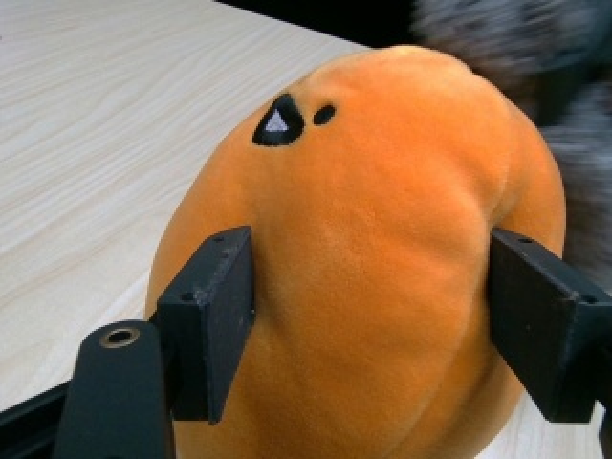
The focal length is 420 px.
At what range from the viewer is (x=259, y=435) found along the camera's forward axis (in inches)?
3.45

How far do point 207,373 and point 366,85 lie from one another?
2.60 inches

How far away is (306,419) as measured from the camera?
3.22 inches

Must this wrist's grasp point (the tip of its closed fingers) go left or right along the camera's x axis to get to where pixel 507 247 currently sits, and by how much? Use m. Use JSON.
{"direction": "right", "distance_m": 0.024}

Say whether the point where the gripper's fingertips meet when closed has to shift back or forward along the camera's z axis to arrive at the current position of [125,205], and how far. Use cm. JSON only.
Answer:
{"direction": "forward", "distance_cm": 11.6}

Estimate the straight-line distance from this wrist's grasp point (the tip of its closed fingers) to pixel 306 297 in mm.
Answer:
34

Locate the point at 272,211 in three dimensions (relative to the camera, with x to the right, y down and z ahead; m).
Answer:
(-0.007, -0.004, 0.092)

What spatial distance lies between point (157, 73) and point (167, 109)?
0.06 metres

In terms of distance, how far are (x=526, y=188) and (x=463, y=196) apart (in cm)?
2.0

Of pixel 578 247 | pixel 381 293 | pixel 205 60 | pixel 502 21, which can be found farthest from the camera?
pixel 205 60

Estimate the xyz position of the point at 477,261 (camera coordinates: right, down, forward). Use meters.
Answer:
(0.034, 0.006, 0.081)

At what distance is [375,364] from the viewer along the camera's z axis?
0.09 m

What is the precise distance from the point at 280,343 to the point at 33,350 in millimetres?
130

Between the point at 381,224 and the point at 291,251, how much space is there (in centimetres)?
2.0

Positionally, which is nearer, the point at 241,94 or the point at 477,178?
the point at 477,178

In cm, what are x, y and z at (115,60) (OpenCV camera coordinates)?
(-15.8, -14.2, 35.5)

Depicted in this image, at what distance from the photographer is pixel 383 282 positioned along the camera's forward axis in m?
0.08

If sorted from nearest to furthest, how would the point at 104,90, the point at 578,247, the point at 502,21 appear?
1. the point at 502,21
2. the point at 578,247
3. the point at 104,90

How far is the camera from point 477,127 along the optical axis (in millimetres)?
81

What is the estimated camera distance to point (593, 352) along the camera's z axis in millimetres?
65

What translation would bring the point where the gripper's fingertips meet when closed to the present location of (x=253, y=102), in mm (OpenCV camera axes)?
(-57, -107, 215)

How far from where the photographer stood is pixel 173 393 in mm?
66

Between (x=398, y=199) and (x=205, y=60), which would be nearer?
(x=398, y=199)

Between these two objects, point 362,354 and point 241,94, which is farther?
point 241,94

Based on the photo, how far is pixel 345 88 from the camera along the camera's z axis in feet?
0.30

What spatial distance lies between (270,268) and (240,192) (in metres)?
0.02

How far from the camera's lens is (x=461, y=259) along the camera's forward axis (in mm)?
78
